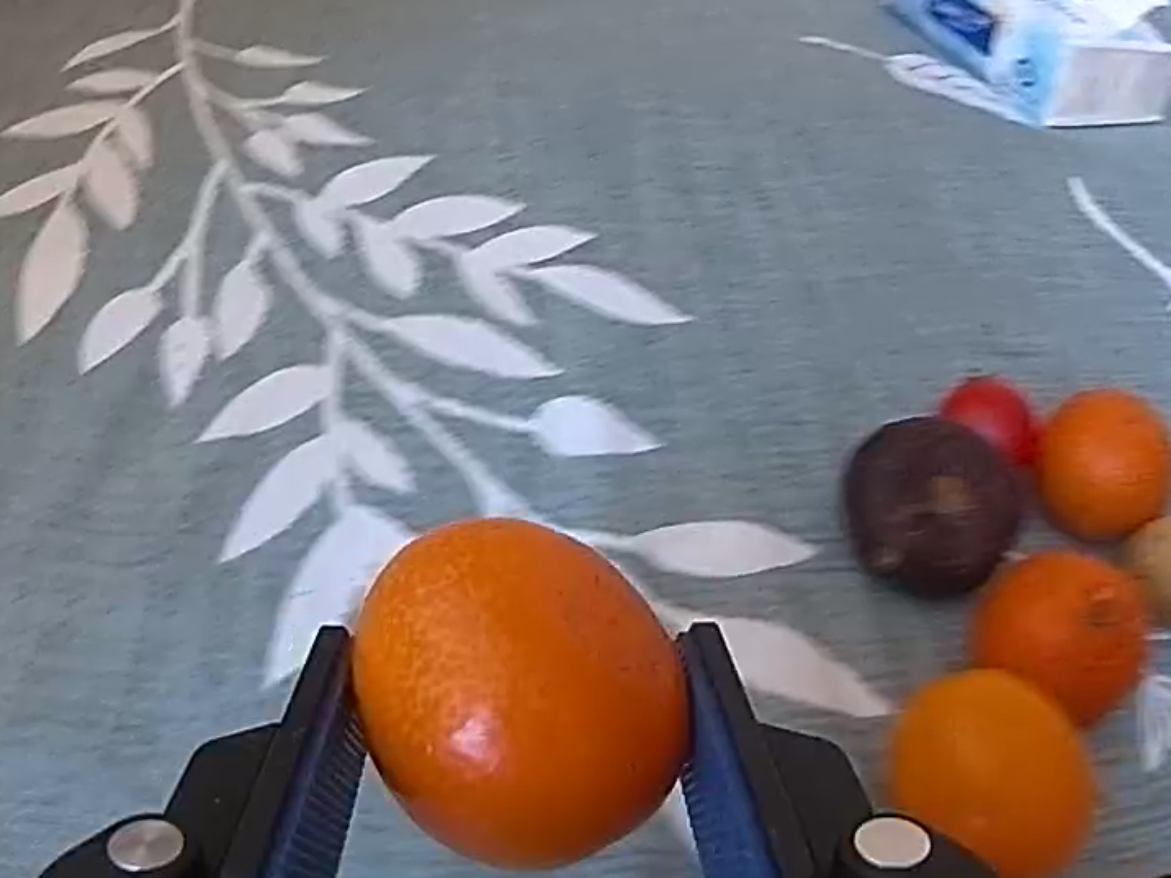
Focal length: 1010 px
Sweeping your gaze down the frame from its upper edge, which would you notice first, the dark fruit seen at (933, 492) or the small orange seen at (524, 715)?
the dark fruit
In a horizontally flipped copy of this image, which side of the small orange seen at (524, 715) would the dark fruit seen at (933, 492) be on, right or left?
left
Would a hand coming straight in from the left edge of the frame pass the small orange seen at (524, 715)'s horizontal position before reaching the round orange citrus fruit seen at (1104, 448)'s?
yes
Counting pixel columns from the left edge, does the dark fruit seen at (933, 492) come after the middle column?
yes
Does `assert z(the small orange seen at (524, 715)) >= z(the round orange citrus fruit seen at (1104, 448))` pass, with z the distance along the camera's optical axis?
no
